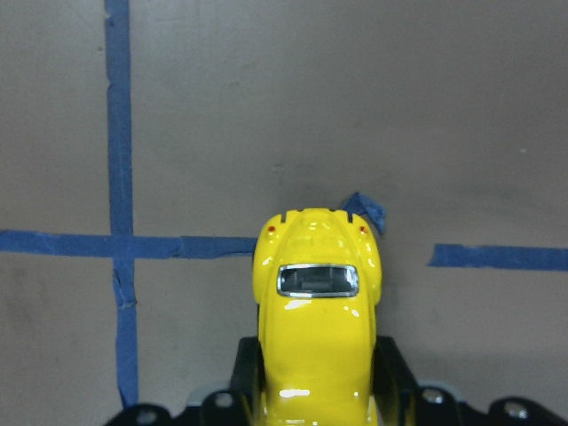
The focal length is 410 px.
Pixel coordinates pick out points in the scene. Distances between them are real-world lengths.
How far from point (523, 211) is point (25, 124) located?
0.22m

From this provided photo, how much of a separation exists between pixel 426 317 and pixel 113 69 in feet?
0.57

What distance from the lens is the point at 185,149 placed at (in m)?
0.18

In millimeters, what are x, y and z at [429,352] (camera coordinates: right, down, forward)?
(63, 64, 184)

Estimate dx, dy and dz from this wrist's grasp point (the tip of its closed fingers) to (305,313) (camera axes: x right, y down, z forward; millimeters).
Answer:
(-5, -25, -20)

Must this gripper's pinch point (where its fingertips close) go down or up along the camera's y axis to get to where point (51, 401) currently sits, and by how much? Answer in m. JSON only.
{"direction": "down", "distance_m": 0.031}

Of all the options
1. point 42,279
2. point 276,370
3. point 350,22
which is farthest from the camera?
point 42,279

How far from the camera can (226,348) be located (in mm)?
188

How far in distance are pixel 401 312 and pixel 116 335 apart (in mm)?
130

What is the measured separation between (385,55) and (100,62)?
0.12m

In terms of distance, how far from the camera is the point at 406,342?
0.18 metres

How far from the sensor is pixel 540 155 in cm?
17.0

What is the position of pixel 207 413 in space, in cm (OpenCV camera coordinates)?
(-2.1, 5.3, 10.6)

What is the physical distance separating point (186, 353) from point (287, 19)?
0.502ft

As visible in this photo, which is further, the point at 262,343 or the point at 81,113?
the point at 81,113

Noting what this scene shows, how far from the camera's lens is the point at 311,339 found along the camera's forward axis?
0.454 ft

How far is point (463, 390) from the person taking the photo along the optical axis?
0.609 ft

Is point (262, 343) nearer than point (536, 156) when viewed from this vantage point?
Yes

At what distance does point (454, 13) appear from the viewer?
164 mm

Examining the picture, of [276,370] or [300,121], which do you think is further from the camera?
[300,121]

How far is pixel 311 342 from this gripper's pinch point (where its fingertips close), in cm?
2.7

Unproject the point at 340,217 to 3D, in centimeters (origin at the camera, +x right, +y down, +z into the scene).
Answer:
(1.9, 0.3, 15.4)

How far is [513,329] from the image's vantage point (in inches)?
7.12

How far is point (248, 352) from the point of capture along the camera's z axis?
0.14 meters

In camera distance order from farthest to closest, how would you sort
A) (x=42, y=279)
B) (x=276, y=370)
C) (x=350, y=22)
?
(x=42, y=279), (x=350, y=22), (x=276, y=370)

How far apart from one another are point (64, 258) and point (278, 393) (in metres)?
0.12

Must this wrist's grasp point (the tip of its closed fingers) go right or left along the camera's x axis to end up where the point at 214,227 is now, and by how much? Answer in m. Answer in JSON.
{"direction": "left", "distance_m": 0.044}
